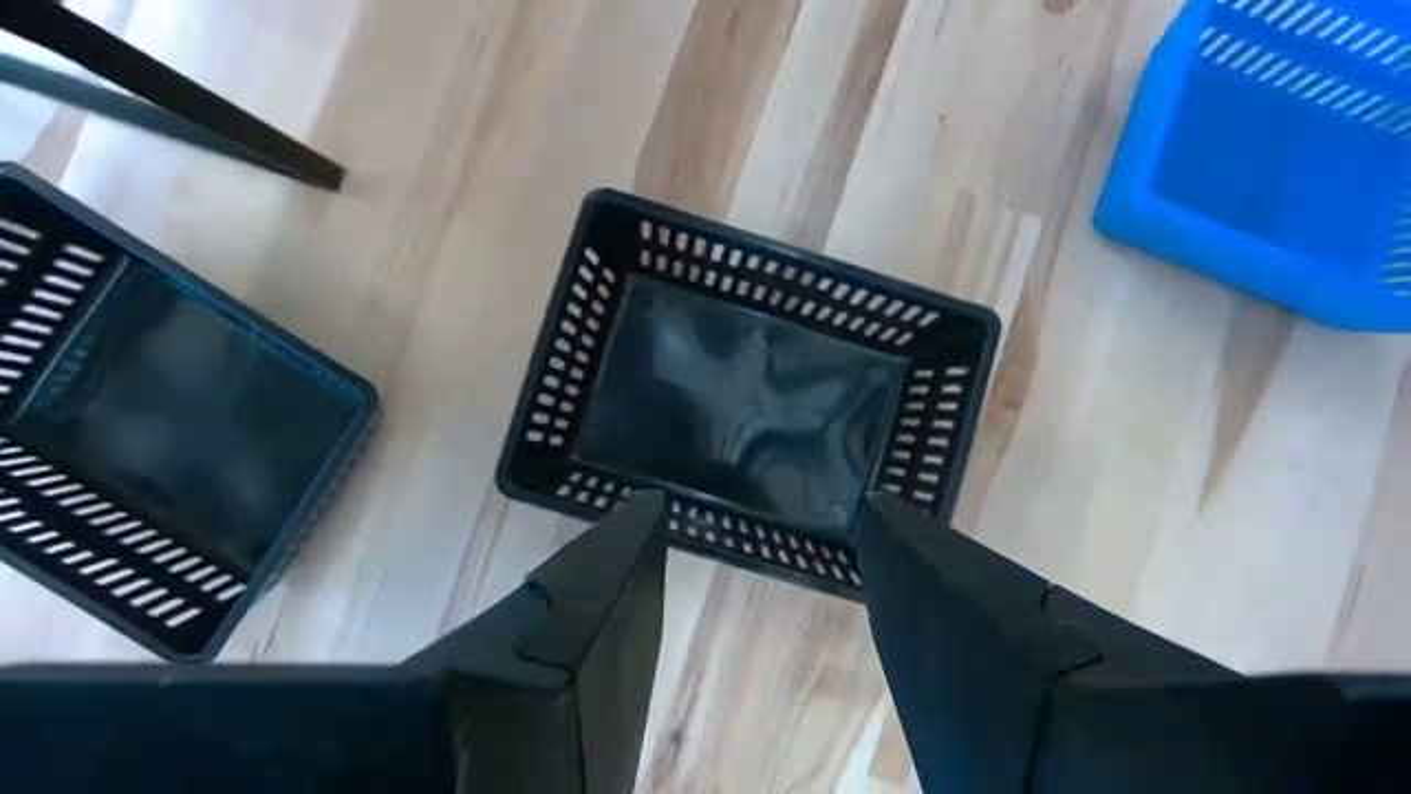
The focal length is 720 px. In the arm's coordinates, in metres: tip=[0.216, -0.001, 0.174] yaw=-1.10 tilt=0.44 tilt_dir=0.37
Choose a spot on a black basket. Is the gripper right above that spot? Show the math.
Black basket: at (757, 378)
Going straight down, the gripper lands at: (715, 488)
Gap right in the picture ≈ 0.017 m
Gap up in the picture ≈ 0.046 m
Picture right, in the arm's axes = (cos(yaw), sin(yaw)) = (cos(-1.10), sin(-1.10)) = (0.454, -0.891)
Picture up, in the arm's axes = (-sin(yaw), cos(yaw)) = (0.891, 0.454)
Move = gap right × picture right + gap up × picture up = 0.017 × (0.454, -0.891) + 0.046 × (0.891, 0.454) = (0.049, 0.006) m
Goal = tip + move = (0.216, -0.001) + (0.049, 0.006) = (0.265, 0.005) m
Length of the move = √(0.049² + 0.006²) = 0.049 m
Lined up (within 0.02 m)? 0.049 ≥ 0.02, so no
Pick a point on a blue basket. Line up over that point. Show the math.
Blue basket: at (1257, 190)
Going straight down, the gripper lands at: (715, 488)
Gap right in the picture ≈ 0.246 m
Gap up in the picture ≈ 0.132 m
Picture right, in the arm's axes = (cos(yaw), sin(yaw)) = (cos(-1.10), sin(-1.10)) = (0.454, -0.891)
Picture up, in the arm's axes = (-sin(yaw), cos(yaw)) = (0.891, 0.454)
Move = gap right × picture right + gap up × picture up = 0.246 × (0.454, -0.891) + 0.132 × (0.891, 0.454) = (0.229, -0.159) m
Goal = tip + move = (0.216, -0.001) + (0.229, -0.159) = (0.445, -0.160) m
Length of the move = √(0.229² + (-0.159)²) = 0.279 m
Lined up before the move (within 0.02 m)? 0.279 ≥ 0.02, so no
